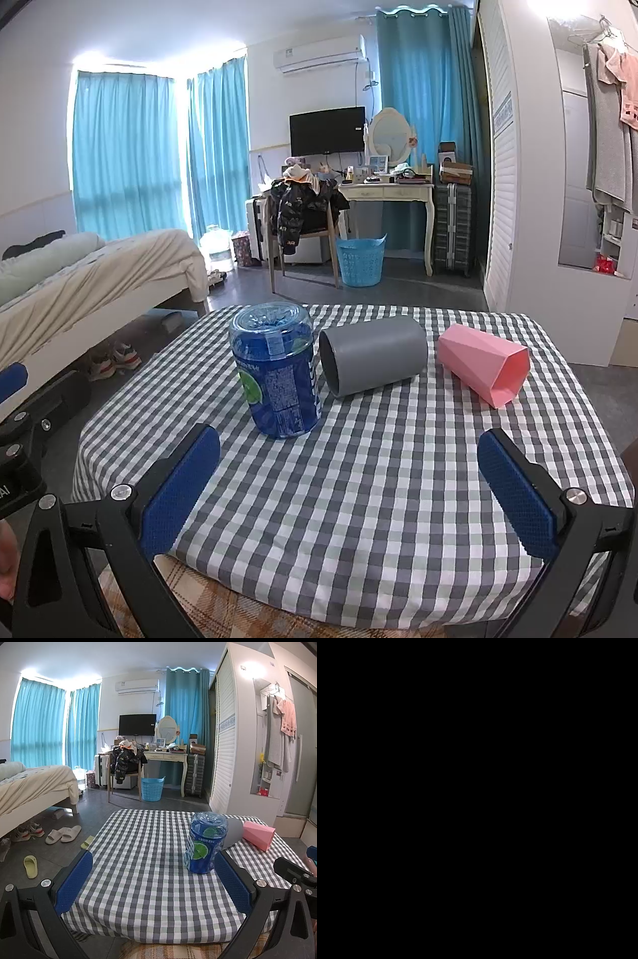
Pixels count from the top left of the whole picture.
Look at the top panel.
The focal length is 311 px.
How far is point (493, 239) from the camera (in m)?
1.700
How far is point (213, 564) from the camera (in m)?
0.156
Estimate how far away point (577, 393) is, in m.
0.290
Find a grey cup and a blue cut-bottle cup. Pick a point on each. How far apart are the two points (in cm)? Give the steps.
Grey cup: at (375, 354), depth ≈ 30.1 cm
Blue cut-bottle cup: at (278, 373), depth ≈ 23.6 cm
Offset in the image plane ≈ 8.2 cm
Depth offset = 30.1 − 23.6 = 6.5 cm
Straight-line distance = √(offset in the image plane² + depth offset²) = √(8.2² + 6.5²) = 10.5 cm
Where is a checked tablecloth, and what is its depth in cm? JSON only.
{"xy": [350, 503], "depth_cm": 20.9}
